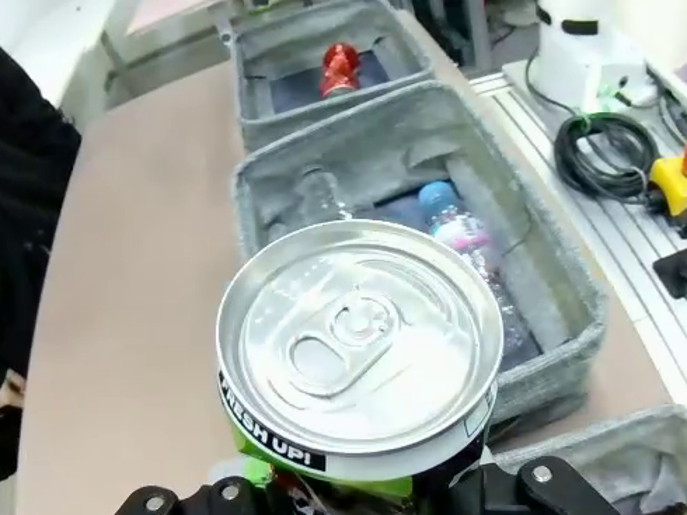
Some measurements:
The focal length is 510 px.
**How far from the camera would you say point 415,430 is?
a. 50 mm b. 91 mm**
b

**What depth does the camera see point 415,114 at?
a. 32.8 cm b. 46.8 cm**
b

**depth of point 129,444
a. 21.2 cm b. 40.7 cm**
b

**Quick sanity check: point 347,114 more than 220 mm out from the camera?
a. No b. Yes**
b

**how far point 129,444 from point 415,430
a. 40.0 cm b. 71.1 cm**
a

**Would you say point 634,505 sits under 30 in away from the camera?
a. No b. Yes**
b

